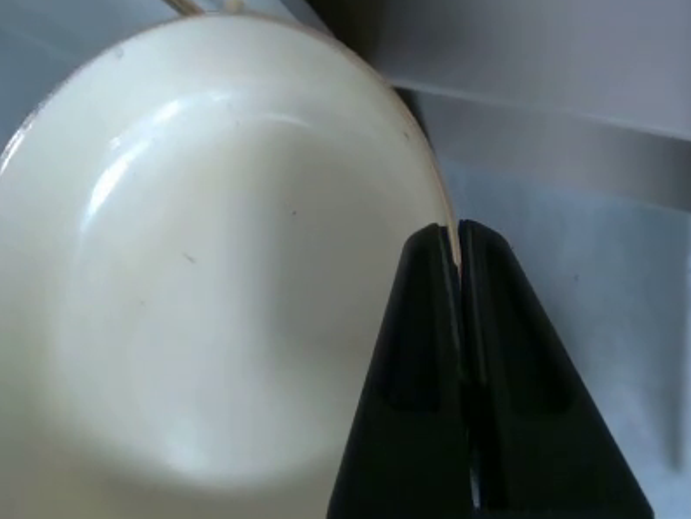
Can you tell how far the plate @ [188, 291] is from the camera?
18.9 centimeters
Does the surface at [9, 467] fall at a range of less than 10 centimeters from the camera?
no
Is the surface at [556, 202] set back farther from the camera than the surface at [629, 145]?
yes
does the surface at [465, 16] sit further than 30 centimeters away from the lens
yes
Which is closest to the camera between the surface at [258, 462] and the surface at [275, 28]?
the surface at [275, 28]
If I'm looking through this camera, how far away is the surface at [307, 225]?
17.4 centimeters
